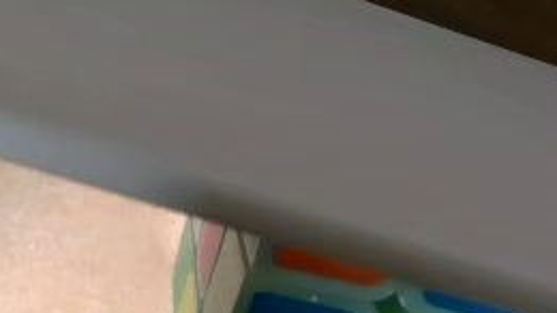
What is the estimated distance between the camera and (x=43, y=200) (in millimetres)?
144

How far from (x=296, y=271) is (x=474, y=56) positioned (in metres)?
0.065

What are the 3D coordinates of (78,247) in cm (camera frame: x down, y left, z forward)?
(2.0, 4.4, 15.0)

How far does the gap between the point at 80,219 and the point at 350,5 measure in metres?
0.071

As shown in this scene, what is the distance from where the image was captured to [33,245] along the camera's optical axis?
148 mm

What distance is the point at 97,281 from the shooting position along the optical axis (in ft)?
0.505

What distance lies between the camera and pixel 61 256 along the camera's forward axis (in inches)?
5.91

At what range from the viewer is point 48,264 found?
0.494 ft

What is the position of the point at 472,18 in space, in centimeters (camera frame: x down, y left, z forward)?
(-2.7, -3.7, 14.5)

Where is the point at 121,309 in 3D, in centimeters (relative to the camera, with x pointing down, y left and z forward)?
(3.5, 3.6, 15.8)

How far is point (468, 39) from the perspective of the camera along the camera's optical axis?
0.144 metres

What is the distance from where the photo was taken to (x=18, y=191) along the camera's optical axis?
142mm

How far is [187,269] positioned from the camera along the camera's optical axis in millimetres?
136

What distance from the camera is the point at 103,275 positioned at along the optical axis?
0.153 meters
